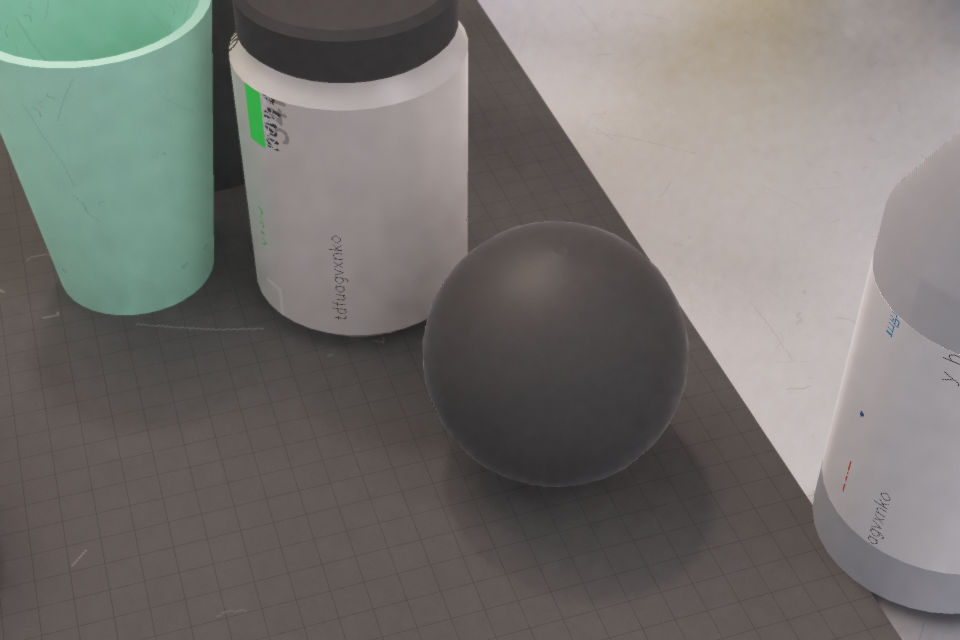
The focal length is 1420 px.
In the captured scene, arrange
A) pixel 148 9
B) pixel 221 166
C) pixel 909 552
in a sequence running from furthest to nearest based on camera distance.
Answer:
pixel 221 166
pixel 148 9
pixel 909 552

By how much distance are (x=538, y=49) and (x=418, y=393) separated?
0.190 meters

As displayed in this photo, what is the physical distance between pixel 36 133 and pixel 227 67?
83 millimetres

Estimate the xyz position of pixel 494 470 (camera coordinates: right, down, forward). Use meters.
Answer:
(0.004, 0.037, 0.351)

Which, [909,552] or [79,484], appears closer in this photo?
[909,552]

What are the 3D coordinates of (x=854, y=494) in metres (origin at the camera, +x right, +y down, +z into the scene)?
(0.088, 0.041, 0.335)

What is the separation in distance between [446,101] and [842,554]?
0.495ft

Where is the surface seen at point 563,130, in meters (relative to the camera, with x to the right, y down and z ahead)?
(0.029, -0.065, 0.492)

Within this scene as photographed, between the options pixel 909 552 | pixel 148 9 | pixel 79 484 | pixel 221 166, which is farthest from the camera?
pixel 221 166

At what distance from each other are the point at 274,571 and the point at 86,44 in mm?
168

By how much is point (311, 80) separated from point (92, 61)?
5.5 cm

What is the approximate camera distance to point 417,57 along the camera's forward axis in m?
0.355

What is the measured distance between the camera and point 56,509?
1.190ft

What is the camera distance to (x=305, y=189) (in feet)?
1.221

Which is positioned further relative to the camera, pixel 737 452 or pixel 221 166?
pixel 221 166

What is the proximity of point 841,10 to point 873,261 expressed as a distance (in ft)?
0.907

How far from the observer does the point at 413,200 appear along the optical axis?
378mm

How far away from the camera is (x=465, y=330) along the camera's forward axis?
13.17 inches

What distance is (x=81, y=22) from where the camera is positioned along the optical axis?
0.408 meters

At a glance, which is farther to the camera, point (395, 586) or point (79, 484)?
point (79, 484)

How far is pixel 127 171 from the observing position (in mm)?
379

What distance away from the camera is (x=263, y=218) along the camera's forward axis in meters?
0.391

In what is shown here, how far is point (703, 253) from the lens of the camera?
0.445 metres
